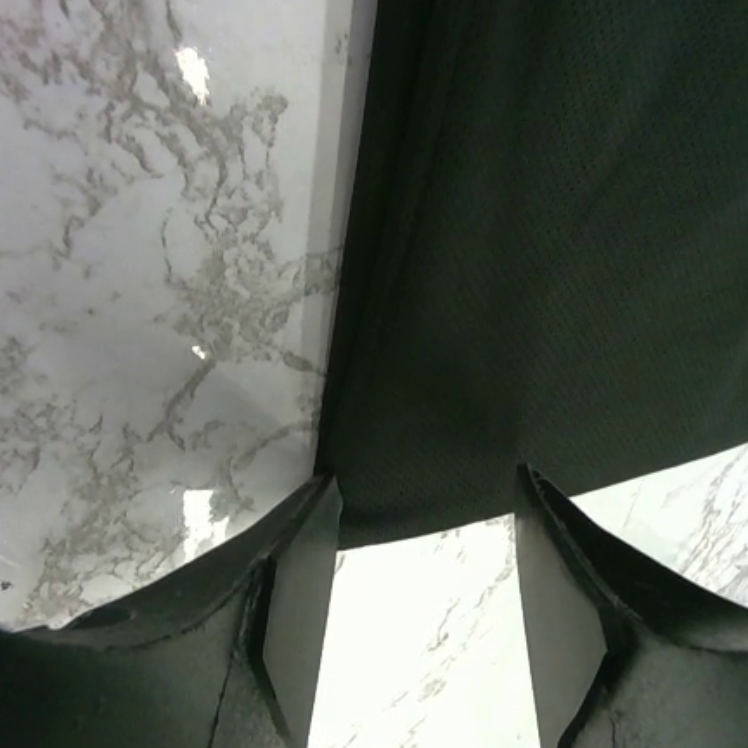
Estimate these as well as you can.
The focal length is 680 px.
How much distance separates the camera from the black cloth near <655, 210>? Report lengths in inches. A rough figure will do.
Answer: From the viewpoint of this photo, the black cloth near <655, 210> is 6 in away.
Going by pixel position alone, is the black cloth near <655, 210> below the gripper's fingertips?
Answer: No.
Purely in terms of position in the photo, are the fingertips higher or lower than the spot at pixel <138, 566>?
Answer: In the photo, the fingertips appear higher than the spot at pixel <138, 566>.
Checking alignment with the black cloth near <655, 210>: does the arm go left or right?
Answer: Aligning the TCP with the black cloth near <655, 210> requires a shift to the right.
